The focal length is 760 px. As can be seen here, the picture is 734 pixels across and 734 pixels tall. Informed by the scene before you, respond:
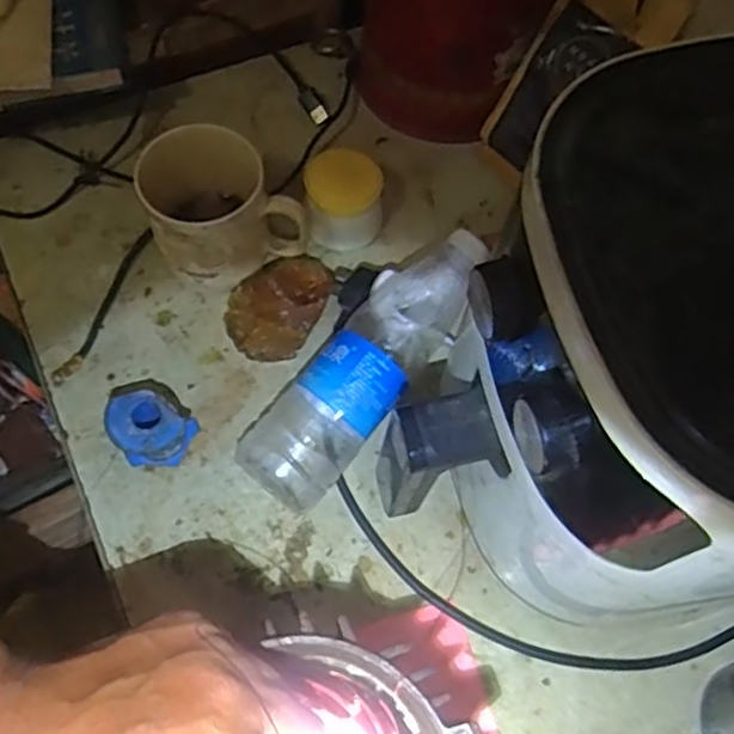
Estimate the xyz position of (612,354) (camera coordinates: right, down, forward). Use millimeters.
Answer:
(89, -5, 274)

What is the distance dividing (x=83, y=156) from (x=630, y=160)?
0.470m

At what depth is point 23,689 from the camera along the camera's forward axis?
26.2cm

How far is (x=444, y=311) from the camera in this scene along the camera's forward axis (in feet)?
1.758

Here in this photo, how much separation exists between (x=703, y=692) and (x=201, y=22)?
0.624 m

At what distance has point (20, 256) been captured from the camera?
0.580 m

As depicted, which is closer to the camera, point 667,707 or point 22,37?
point 667,707

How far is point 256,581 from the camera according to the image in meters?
0.492

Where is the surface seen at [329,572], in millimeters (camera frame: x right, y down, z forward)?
(-25, 134, 496)

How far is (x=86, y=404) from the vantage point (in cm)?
53.3

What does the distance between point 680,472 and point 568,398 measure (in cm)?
5.9

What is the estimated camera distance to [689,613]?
19.64 inches

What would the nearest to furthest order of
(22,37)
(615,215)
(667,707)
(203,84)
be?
(615,215) → (667,707) → (22,37) → (203,84)

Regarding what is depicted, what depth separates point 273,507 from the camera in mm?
511

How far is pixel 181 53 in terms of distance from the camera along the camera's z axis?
0.647 meters

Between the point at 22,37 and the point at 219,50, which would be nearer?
the point at 22,37

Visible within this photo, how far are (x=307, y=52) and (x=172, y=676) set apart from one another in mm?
558

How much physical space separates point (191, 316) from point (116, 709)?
346 mm

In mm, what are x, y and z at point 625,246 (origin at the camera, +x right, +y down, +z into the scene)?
(98, -46, 288)

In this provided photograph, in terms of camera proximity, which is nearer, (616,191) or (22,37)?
(616,191)

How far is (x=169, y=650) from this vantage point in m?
0.279

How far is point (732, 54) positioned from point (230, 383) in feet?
1.203

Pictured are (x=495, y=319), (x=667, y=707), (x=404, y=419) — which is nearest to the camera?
(x=495, y=319)
